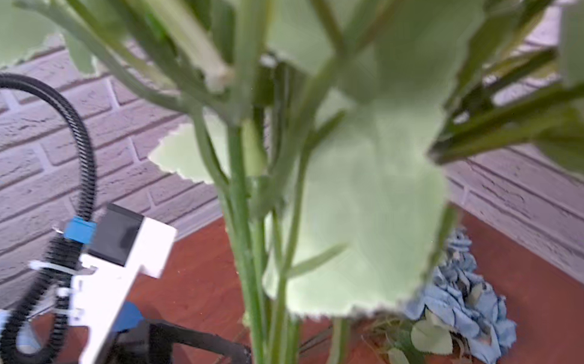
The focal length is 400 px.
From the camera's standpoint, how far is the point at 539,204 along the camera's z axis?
58.0 cm

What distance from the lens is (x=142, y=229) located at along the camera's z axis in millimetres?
246

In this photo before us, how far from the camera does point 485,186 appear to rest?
2.093 feet

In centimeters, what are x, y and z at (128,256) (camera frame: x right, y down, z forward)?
(-9.9, 4.2, 24.0)

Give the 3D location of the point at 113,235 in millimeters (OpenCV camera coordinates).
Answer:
(-108, 30, 240)

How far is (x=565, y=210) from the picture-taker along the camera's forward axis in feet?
1.814

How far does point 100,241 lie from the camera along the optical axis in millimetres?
237

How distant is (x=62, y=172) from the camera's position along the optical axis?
1.848 feet

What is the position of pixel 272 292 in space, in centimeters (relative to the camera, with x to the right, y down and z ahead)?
(-0.4, 1.8, 7.2)

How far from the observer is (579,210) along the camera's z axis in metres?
0.539

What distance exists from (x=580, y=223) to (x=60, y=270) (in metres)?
0.598

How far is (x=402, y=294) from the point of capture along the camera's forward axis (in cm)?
6.5

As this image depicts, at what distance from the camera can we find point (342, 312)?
0.069 meters
